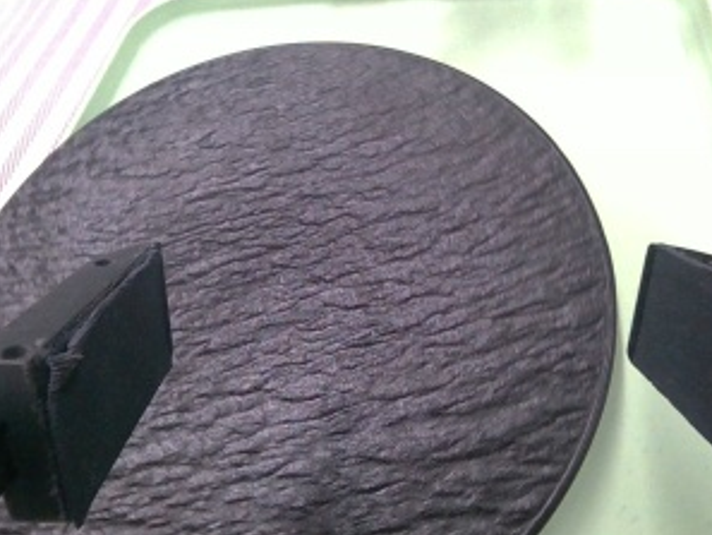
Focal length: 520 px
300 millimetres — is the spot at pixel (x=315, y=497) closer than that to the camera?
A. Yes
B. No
A
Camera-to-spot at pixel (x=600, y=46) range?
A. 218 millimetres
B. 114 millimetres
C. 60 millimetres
A
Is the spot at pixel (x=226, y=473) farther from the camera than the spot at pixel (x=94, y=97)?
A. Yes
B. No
B
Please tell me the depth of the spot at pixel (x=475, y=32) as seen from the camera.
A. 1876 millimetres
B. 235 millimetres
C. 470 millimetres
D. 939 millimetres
B
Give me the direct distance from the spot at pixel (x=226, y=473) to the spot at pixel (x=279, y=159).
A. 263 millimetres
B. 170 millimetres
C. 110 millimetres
C
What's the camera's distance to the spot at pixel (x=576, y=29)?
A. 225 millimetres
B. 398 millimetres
A
